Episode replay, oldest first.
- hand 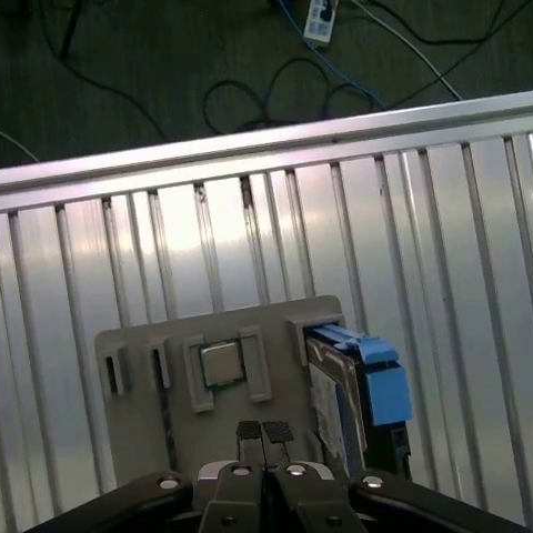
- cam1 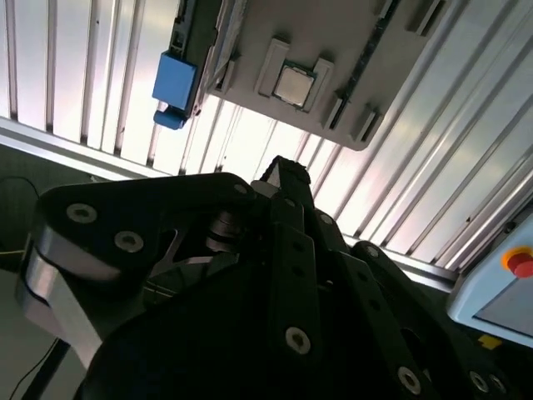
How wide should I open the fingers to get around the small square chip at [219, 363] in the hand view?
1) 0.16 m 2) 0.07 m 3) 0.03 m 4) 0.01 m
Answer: 3)
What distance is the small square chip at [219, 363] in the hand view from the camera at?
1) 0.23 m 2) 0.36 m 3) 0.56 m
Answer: 2)
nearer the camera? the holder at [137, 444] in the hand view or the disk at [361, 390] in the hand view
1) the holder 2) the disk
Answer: 2)
